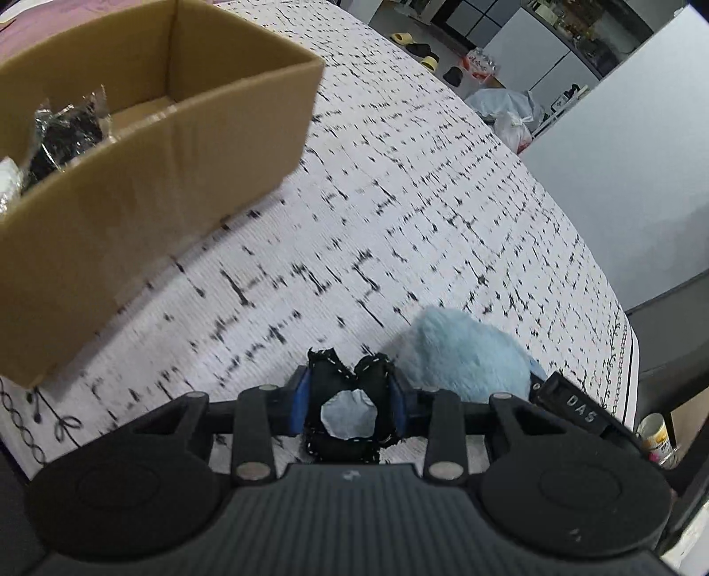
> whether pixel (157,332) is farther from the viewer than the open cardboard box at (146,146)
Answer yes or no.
yes
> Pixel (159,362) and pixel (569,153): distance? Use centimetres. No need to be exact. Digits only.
150
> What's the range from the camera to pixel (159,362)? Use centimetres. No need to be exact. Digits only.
14
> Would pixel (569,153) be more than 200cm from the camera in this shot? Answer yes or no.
no
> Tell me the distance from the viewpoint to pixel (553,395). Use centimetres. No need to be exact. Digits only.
17
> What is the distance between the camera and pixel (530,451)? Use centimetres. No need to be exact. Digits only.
6
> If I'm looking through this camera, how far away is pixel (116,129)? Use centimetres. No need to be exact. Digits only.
17
